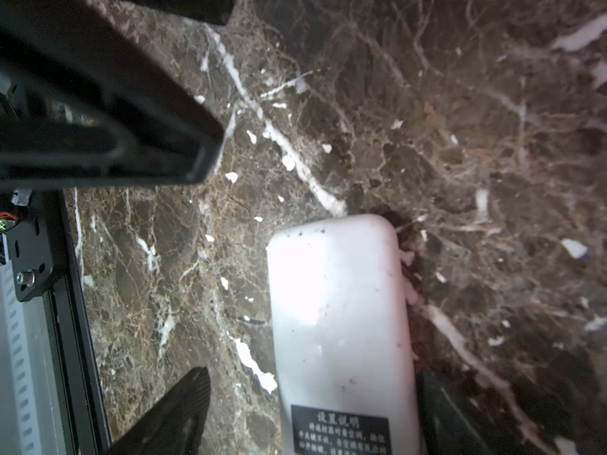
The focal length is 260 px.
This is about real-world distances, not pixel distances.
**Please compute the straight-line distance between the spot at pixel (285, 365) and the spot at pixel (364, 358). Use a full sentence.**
The Euclidean distance from the spot at pixel (285, 365) to the spot at pixel (364, 358) measures 32 mm.

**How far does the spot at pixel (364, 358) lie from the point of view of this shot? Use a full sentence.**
Looking through the camera, the spot at pixel (364, 358) is about 86 mm away.

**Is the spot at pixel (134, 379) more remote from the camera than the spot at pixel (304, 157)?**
yep

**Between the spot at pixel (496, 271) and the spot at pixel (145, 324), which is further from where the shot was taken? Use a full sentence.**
Given the spot at pixel (145, 324) and the spot at pixel (496, 271), the farther one from the lens is the spot at pixel (145, 324).

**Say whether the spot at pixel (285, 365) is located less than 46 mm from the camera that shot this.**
nope

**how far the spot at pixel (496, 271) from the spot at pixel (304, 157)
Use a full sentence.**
The real-world distance between the spot at pixel (496, 271) and the spot at pixel (304, 157) is approximately 90 mm.

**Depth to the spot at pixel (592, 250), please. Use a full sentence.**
The z-distance from the camera to the spot at pixel (592, 250) is 77 mm.

